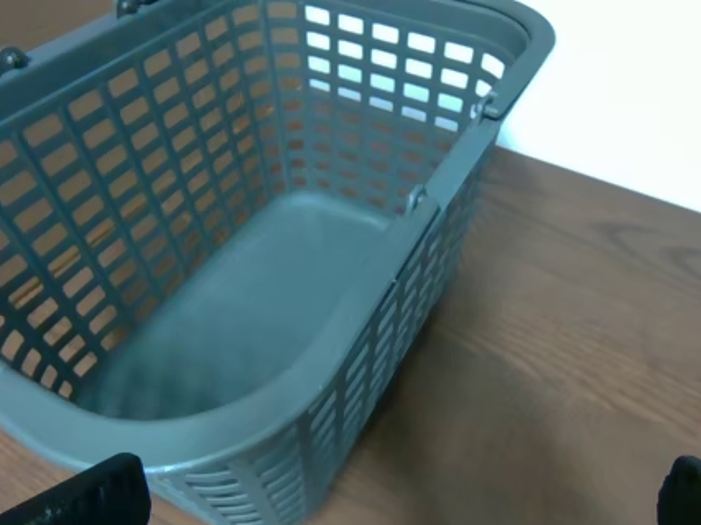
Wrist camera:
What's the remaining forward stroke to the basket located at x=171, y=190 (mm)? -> 395 mm
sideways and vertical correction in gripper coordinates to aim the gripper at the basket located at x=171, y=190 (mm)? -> left 204 mm; down 51 mm
